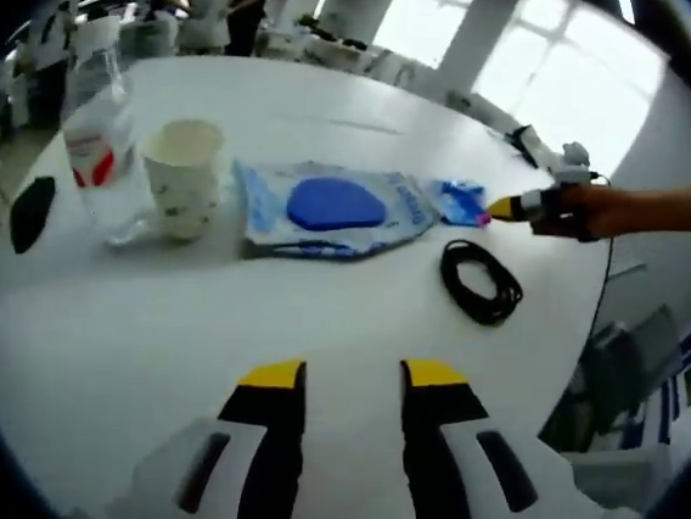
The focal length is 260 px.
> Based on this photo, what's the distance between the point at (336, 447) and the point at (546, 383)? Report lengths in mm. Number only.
262
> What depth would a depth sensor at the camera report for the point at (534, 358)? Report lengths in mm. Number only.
233
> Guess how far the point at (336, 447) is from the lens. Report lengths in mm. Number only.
133
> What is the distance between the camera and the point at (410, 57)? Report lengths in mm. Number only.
2894
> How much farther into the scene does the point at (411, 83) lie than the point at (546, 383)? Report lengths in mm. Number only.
2433
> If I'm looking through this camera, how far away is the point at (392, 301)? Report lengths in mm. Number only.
223
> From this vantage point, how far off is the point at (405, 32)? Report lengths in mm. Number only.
2787
